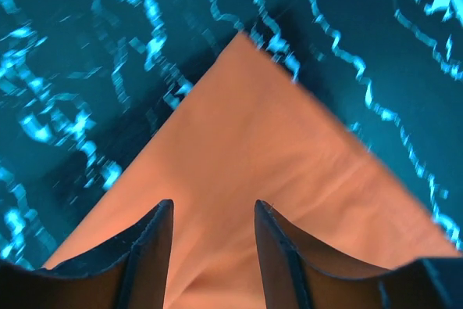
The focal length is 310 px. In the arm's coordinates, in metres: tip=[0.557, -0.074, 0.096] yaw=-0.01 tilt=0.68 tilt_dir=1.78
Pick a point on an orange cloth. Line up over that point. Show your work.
Orange cloth: pixel (248, 138)
Going straight down, the gripper lands at: (231, 175)
Gap right in the image ≈ 0.013 m
Gap up in the image ≈ 0.026 m
Image right, in the arm's axes = (cos(yaw), sin(yaw)) = (cos(-0.01), sin(-0.01)) = (1.000, -0.010)
Image up, in the arm's axes = (-sin(yaw), cos(yaw)) = (0.010, 1.000)
Move = gap right * image right + gap up * image up = 0.013 * (1.000, -0.010) + 0.026 * (0.010, 1.000) = (0.013, 0.026) m
New position = tip + move = (0.557, -0.074) + (0.013, 0.026) = (0.570, -0.048) m
Distance to move = sqrt(0.013^2 + 0.026^2) = 0.029 m
Lined up before the move (within 0.02 m)? 0.029 >= 0.02, so no
